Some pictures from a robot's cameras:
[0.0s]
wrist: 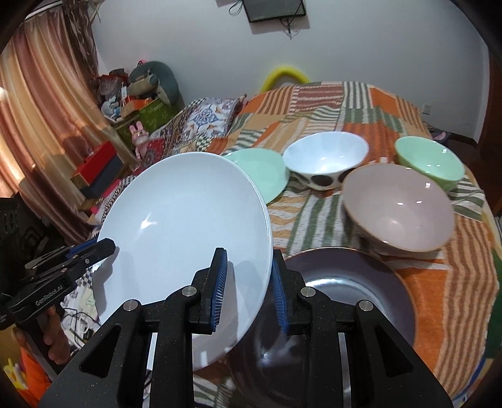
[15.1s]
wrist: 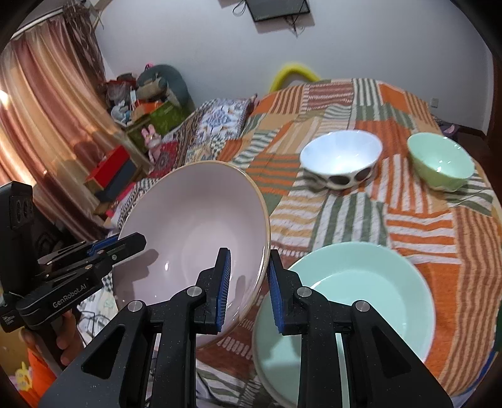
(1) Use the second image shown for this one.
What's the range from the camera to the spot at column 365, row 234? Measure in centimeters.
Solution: 21
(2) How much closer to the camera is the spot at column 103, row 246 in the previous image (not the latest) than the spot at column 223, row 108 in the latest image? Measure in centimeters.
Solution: 59
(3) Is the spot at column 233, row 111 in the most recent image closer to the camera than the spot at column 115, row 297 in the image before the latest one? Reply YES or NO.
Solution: NO
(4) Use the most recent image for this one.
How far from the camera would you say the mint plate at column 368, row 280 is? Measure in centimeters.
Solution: 17
